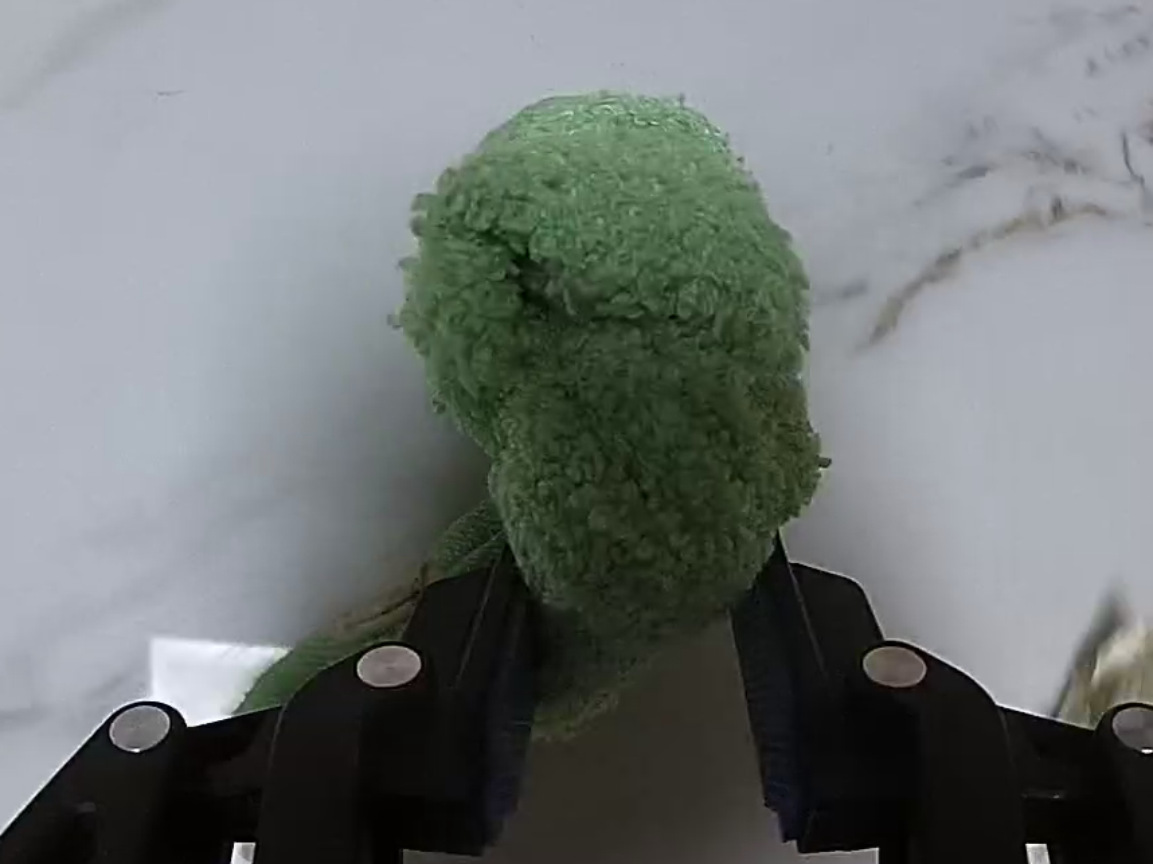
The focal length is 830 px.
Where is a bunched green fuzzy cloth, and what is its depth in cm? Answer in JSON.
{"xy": [614, 372], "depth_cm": 9.1}
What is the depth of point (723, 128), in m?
0.18
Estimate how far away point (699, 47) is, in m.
0.19
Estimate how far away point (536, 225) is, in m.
0.09
